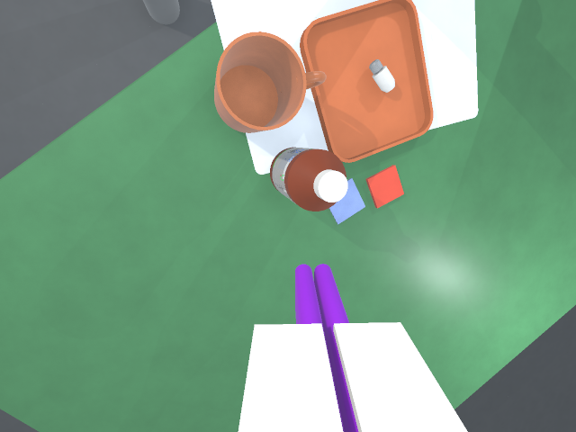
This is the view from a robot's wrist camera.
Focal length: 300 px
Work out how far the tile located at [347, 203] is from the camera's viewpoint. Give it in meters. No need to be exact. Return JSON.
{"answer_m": 0.44}
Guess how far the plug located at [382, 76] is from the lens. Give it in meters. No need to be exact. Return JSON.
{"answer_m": 0.38}
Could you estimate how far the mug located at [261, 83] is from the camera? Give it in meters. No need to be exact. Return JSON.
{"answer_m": 0.37}
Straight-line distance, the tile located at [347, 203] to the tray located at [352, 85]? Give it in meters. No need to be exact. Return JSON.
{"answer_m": 0.16}
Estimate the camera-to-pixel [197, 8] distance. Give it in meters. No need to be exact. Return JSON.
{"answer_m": 0.88}
